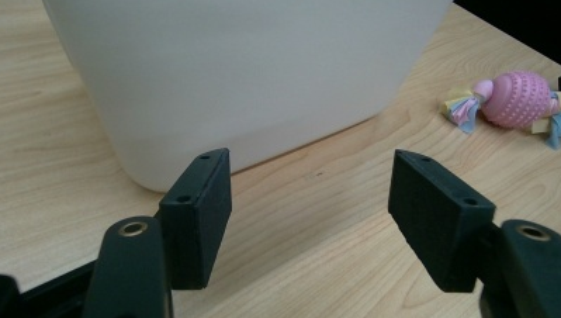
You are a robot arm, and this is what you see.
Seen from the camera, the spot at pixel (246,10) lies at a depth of 123 mm.
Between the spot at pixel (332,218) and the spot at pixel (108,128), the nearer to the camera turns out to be the spot at pixel (108,128).
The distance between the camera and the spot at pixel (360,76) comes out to 215 mm.
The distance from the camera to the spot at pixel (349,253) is 210 mm.
